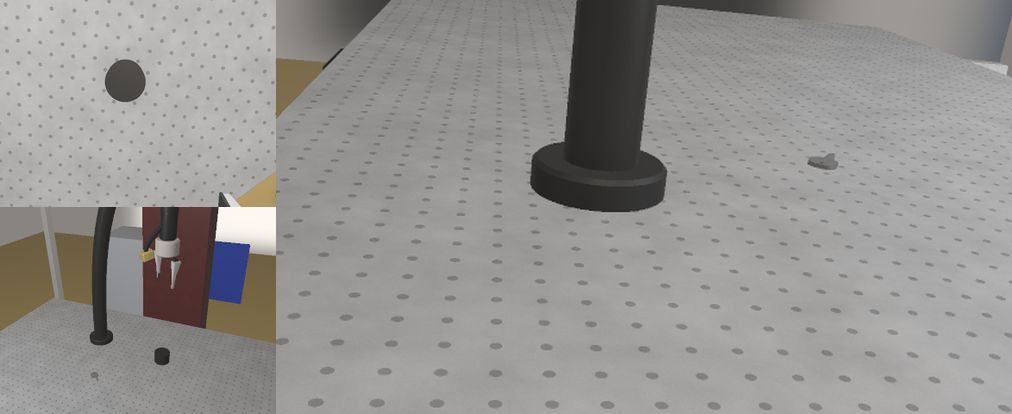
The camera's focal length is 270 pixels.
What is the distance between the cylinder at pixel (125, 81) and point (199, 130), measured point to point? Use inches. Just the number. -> 5.5
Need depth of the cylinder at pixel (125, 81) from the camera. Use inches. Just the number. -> 13.4
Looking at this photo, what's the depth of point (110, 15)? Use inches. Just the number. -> 14.1
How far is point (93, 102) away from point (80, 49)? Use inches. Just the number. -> 3.0
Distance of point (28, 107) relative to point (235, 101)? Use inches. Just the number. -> 11.8
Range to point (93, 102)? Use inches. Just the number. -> 15.1
